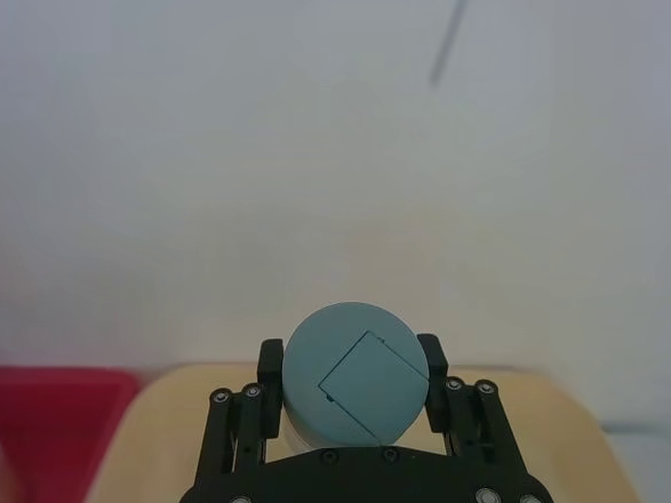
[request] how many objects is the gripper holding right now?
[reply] Just one.
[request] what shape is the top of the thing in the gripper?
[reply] The top is round.
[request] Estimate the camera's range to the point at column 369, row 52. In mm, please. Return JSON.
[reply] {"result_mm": 236}
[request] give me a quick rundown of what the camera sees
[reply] A black two-finger gripper is holding an object with a round grey-blue top that has thin dark lines on it. Behind it there's a tan surface with rounded corners, and part of something red at the lower left. The rest of the background is a blurry whitish surface.
